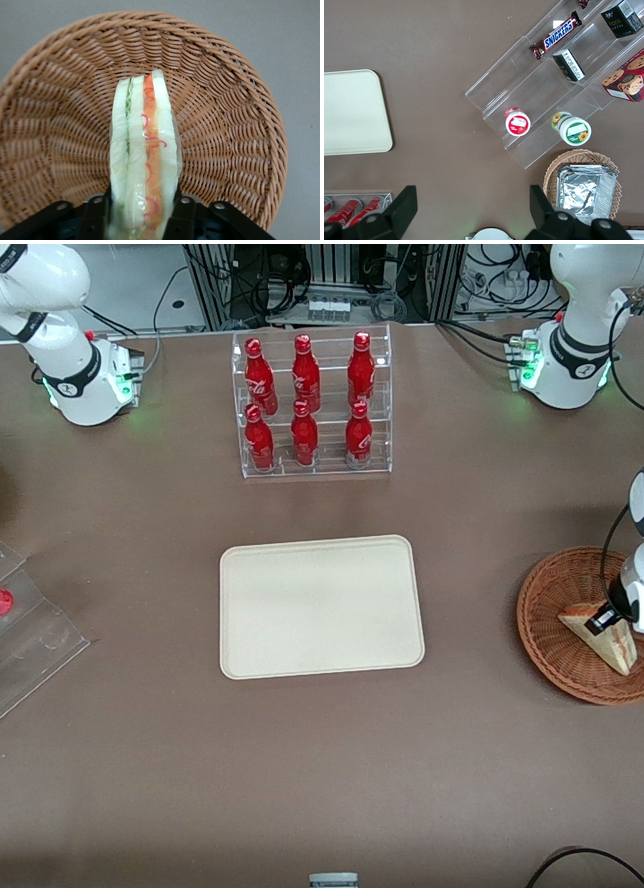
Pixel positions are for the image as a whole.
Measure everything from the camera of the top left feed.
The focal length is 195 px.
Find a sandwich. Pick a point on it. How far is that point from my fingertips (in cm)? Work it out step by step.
Where the fingertips would meet: at (146, 184), depth ≈ 16.3 cm
Sandwich: at (143, 160), depth ≈ 13.5 cm
Ahead = object depth − fingertip depth = 13.5 − 16.3 = -2.8 cm
Right of the fingertips ≈ 0.0 cm
Down from the fingertips ≈ -2.6 cm
Distance = √(ahead² + right² + down²) = √((-2.8)² + 0.0² + (-2.6)²) = 3.8 cm
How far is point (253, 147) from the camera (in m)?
0.20
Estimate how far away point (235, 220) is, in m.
0.10
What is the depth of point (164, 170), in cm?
13.3
